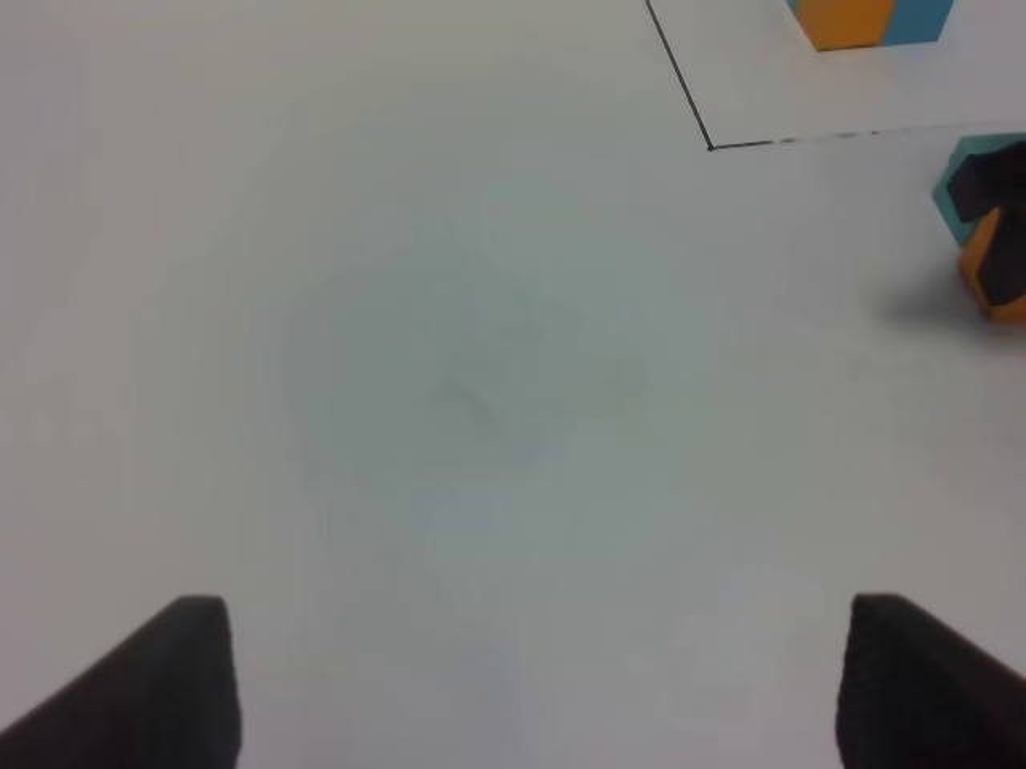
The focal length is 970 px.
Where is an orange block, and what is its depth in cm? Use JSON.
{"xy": [842, 31], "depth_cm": 58.0}
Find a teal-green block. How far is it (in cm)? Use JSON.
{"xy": [985, 148], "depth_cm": 47.1}
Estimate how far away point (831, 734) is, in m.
0.348
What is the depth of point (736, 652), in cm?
36.7
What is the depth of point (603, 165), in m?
0.525
